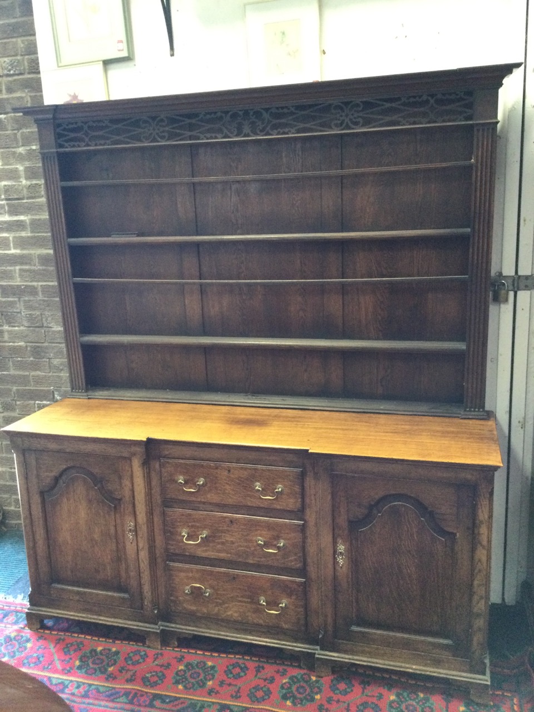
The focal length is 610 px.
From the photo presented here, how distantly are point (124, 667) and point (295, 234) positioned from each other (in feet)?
5.52

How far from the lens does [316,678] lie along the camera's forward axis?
2100 mm

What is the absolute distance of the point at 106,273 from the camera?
2602 mm

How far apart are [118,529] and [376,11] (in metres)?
2.08

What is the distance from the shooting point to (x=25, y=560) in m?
2.90

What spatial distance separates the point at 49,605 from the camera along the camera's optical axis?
241cm

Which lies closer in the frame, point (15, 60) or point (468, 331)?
point (468, 331)

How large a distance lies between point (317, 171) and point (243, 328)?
2.21 ft

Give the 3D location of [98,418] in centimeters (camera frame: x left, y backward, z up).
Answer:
(65, -237, -24)

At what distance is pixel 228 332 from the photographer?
2.51m

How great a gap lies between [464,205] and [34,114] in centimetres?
167

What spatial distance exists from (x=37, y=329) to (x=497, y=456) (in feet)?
6.82

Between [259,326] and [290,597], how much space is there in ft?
3.35

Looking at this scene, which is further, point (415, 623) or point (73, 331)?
point (73, 331)

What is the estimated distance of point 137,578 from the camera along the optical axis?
7.41ft

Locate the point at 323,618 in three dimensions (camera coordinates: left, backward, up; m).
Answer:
(-0.19, -2.09, -0.90)

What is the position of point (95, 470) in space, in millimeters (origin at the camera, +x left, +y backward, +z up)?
(624, -2236, -417)

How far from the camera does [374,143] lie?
7.21 ft

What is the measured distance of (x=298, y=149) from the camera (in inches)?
89.6

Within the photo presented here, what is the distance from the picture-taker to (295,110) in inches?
86.0
